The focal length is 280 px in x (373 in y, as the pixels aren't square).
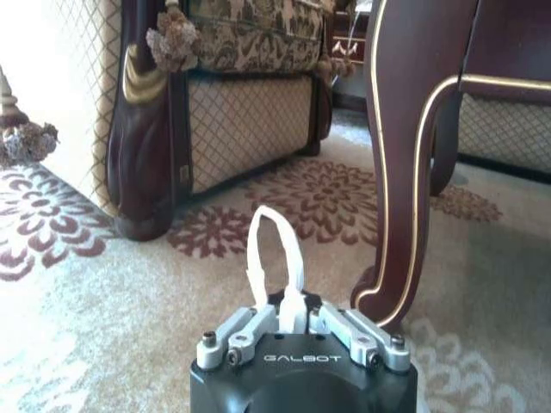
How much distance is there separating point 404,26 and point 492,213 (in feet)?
2.622

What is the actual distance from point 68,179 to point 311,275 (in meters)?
0.550

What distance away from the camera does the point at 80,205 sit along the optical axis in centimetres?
71.0

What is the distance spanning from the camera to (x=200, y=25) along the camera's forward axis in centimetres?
59.1

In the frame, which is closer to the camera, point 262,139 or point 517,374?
point 517,374

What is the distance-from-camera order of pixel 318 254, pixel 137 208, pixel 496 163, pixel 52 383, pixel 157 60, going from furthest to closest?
pixel 496 163, pixel 318 254, pixel 137 208, pixel 157 60, pixel 52 383

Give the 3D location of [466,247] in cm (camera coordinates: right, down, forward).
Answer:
(48.2, 7.2, 71.8)

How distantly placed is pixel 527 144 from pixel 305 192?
1048mm

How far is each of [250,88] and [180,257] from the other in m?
0.414

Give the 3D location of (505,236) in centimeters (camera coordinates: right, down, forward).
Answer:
(64.3, 5.5, 79.0)

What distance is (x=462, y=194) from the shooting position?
3.409 ft

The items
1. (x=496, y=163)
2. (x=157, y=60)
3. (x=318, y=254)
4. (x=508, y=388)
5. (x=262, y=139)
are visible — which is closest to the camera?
(x=508, y=388)

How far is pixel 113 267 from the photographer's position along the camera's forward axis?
537mm

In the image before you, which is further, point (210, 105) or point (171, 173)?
point (210, 105)

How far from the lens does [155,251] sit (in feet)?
1.932

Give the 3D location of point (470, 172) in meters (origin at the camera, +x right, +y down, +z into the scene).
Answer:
(0.871, -0.129, 1.269)

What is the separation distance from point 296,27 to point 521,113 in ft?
3.512

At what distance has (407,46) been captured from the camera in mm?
352

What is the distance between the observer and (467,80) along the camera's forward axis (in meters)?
0.331

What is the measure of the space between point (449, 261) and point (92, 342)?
0.724 metres

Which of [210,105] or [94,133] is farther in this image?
[210,105]

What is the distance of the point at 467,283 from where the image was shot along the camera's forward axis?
1.958 feet

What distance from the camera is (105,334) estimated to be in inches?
16.43
